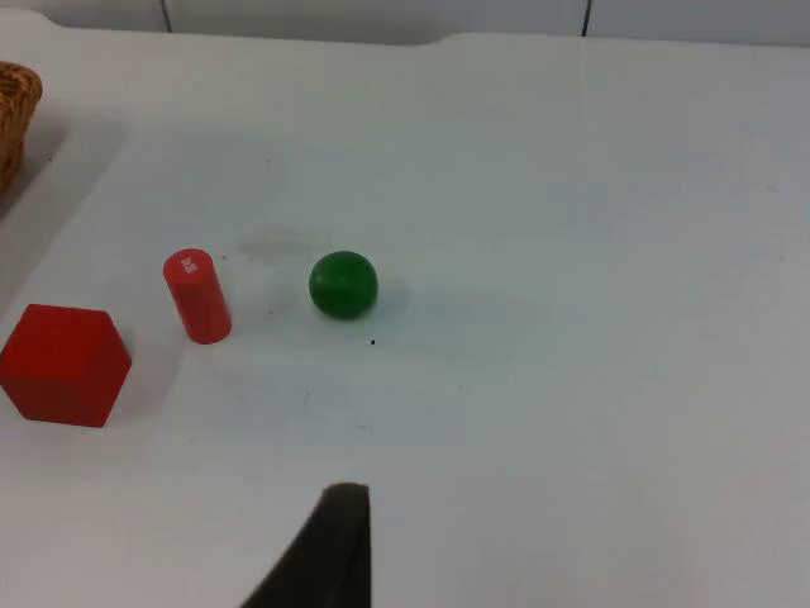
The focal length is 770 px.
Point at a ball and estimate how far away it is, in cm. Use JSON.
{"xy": [342, 278], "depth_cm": 48.6}
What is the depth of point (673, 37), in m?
0.728
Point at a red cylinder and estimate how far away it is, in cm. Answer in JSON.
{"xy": [190, 272], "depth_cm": 45.4}
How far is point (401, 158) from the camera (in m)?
0.617
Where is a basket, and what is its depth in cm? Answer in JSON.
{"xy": [20, 85], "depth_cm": 56.8}
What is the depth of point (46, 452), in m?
0.446
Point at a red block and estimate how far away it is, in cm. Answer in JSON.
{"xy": [66, 361], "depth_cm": 42.6}
